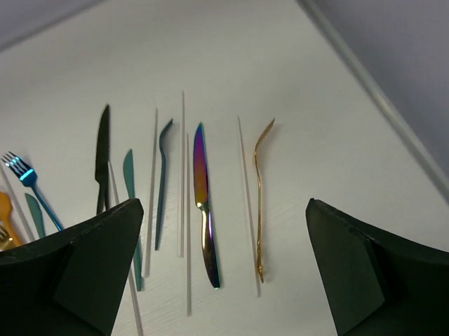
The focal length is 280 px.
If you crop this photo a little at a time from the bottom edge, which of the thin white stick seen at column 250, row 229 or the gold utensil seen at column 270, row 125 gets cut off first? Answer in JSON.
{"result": "the thin white stick"}

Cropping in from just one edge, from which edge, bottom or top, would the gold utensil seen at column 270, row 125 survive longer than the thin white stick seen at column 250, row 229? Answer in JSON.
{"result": "bottom"}

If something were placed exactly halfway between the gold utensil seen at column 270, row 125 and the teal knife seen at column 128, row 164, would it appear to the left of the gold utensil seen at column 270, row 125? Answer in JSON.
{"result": "yes"}

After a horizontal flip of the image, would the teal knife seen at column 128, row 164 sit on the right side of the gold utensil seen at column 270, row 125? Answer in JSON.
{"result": "yes"}

